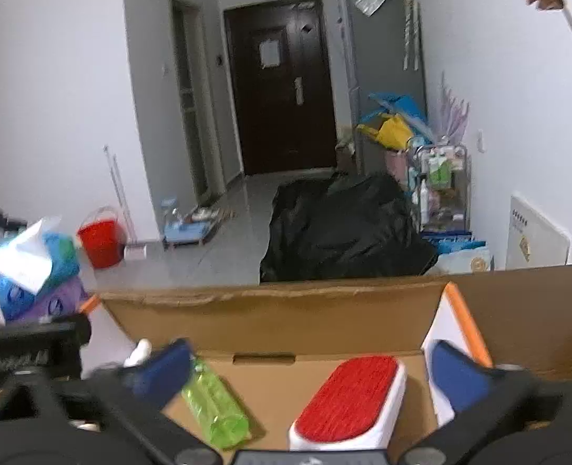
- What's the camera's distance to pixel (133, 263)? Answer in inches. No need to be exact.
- 105 in.
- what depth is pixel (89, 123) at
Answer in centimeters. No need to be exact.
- About 251 cm.
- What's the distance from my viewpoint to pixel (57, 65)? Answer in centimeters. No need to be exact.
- 237 cm or so.
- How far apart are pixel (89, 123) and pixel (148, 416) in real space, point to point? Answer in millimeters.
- Roughly 2934 mm in a straight line.
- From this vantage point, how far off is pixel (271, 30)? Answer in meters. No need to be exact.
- Roughly 4.13 m from the viewpoint.
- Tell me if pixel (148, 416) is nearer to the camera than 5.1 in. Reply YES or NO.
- YES
